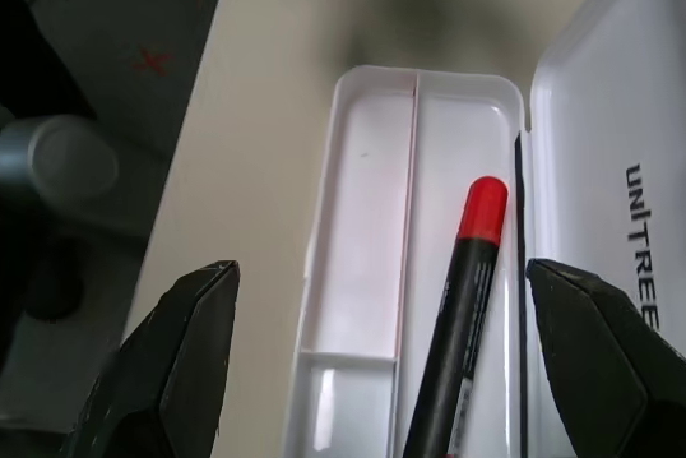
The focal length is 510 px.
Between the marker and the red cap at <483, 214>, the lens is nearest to the marker.
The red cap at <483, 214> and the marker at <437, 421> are 82 millimetres apart.
